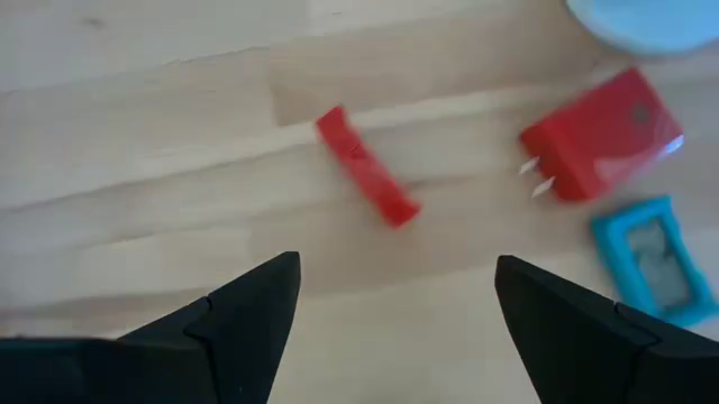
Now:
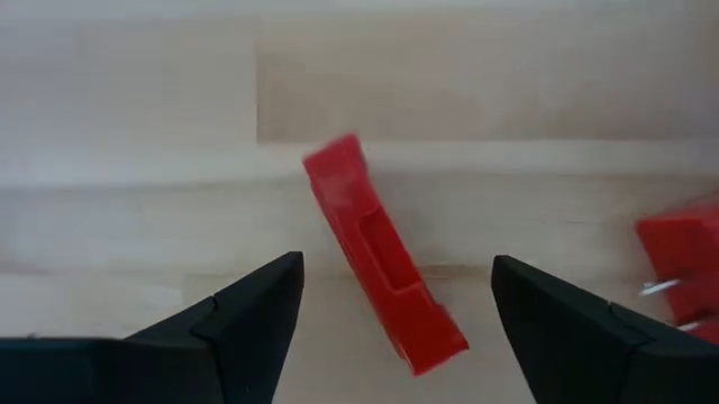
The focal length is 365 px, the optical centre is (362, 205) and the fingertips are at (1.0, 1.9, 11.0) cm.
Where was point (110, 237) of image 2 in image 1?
[190, 202]
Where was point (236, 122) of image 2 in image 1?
[260, 114]
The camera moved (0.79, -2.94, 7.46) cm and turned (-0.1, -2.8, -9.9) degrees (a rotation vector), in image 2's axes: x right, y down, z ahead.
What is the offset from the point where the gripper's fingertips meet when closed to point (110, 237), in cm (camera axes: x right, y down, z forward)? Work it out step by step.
Match in image 1: (190, 202)
Lens distortion: small
Corrected for the turn = (190, 202) rotated by (0.1, 2.8, 9.9) degrees = (214, 174)
Shift in x = 214 − 110 = 104 px
Pixels from centre = 214 − 362 = -148 px
Depth = (focal length × move right − pixels from centre × move ahead) / shift = (365 × 0.79 − (-148) × 7.46) / 104 = (288.35 − (-1104.08)) / 104 = 1392.43 / 104 = 13.4 cm
Right of the camera ≈ -9.4 cm
Down from the camera ≈ 1.2 cm
From the fingertips = (right, down, depth) − fingertips = (-9.4, 1.2, 13.4) − (1.0, 1.9, 11.0) = (-10.4, -0.7, 2.4) cm
Would closing now pinch that exact spot? no
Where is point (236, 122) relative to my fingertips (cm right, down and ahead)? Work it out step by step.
Match in image 1: (260, 114)
Lens distortion: small
Corrected for the turn = (260, 114) rotated by (0.1, 2.8, 9.9) degrees = (296, 100)
Shift in x = 296 − 236 = 60 px
Pixels from centre = 296 − 362 = -66 px
Depth = (focal length × move right − pixels from centre × move ahead) / shift = (365 × 0.79 − (-66) × 7.46) / 60 = (288.35 − (-492.36)) / 60 = 780.71 / 60 = 13.0 cm
Right of the camera = (x − centre x) × depth / focal length = (236 − 362) × 13.0 / 365 = -4.5 cm
Down from the camera = (y − centre y) × depth / focal length = (122 − 205) × 13.0 / 365 = -3.0 cm
From the fingertips = (right, down, depth) − fingertips = (-4.5, -3.0, 13.0) − (1.0, 1.9, 11.0) = (-5.5, -4.9, 2.0) cm
Would closing now pinch that exact spot? no
